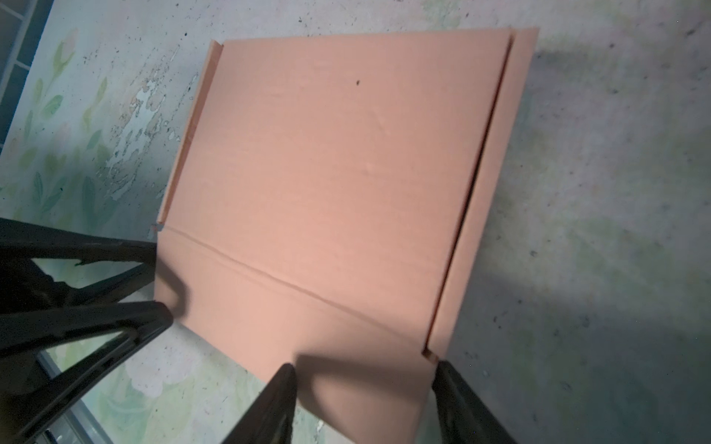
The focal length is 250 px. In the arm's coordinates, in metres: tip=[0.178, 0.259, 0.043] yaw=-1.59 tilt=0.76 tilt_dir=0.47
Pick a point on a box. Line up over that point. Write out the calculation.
Box: pixel (329, 191)
Going straight down, the gripper lands at: (358, 375)
Error right in the image ≈ -0.007 m
Error up in the image ≈ 0.064 m
Image right, in the arm's axes = (cos(yaw), sin(yaw)) = (cos(-1.59), sin(-1.59)) = (-0.019, -1.000)
Image up, in the arm's axes = (-sin(yaw), cos(yaw)) = (1.000, -0.019)
Move = error right × image right + error up × image up = -0.007 × (-0.019, -1.000) + 0.064 × (1.000, -0.019) = (0.064, 0.006) m
Goal = tip + move = (0.178, 0.259) + (0.064, 0.006) = (0.242, 0.265) m
Distance to move = √(0.064² + 0.006²) = 0.064 m
Lined up to begin with (within 0.02 m)? 0.064 ≥ 0.02, so no
